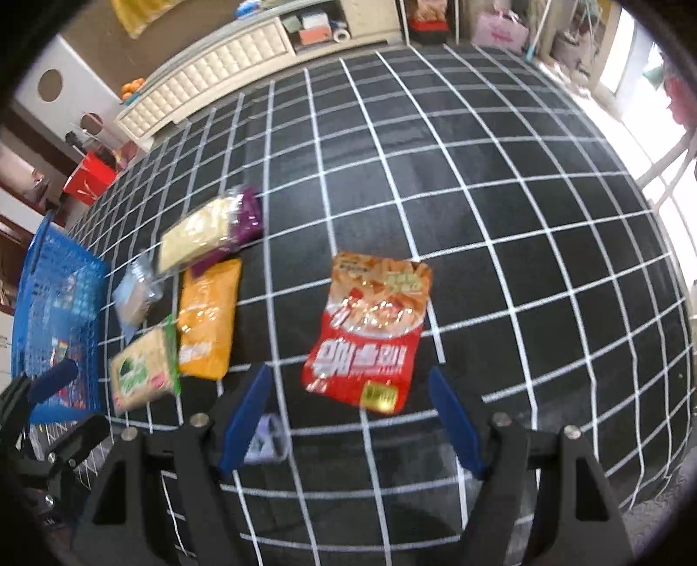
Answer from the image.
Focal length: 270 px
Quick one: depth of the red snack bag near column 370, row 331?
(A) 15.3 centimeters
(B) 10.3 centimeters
A
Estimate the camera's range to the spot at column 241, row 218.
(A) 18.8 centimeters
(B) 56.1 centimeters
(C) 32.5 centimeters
A
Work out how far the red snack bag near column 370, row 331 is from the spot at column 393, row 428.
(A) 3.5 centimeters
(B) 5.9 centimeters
B
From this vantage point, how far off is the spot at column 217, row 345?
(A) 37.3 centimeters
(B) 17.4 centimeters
B
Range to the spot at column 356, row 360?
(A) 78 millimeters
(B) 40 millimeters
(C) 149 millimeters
C
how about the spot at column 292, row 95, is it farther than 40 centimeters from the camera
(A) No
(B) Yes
A
